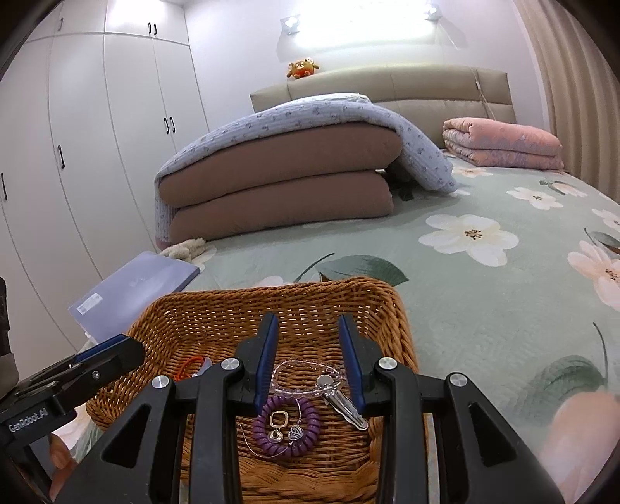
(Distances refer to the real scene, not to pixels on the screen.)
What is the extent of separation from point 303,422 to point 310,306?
0.111 meters

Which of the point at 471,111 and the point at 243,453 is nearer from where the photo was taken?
the point at 243,453

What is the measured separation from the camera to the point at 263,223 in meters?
0.553

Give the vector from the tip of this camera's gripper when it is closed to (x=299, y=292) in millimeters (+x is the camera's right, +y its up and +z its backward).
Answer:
(-10, 4, -97)

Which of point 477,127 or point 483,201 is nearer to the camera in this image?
point 483,201

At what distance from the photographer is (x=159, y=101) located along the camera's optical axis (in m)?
1.132

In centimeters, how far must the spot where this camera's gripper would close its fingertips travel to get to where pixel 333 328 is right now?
10.5

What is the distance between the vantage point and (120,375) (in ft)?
0.323

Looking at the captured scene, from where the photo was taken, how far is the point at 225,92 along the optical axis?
1.508m

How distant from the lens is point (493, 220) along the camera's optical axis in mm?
379

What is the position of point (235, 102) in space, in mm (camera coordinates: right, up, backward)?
(-593, 1251, -1550)

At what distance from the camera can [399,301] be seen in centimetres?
18.3

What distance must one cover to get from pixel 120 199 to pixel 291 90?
124.7 cm

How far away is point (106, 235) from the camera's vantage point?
0.881 metres

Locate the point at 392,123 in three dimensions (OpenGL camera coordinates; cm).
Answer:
(17.9, 28.9, -42.9)

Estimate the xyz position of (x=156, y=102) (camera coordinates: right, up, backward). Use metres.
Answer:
(-1.037, 1.060, -1.115)

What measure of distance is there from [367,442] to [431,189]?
1.885 feet

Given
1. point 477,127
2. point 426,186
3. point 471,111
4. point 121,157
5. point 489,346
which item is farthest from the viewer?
point 471,111

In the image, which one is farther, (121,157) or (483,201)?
(121,157)

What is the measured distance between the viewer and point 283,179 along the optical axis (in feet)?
1.693

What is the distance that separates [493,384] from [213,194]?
0.635m

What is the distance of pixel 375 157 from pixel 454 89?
1.310 meters

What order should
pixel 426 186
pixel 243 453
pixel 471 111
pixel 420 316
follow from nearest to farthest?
pixel 243 453 → pixel 420 316 → pixel 426 186 → pixel 471 111

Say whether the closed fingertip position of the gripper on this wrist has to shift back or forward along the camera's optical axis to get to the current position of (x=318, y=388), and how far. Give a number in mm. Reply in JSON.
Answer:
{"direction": "forward", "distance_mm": 35}

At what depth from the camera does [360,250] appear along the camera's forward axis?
0.397 m

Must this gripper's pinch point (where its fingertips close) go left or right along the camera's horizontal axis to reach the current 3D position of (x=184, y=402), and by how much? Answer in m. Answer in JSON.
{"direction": "left", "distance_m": 0.043}

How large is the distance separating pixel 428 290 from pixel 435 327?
0.202ft
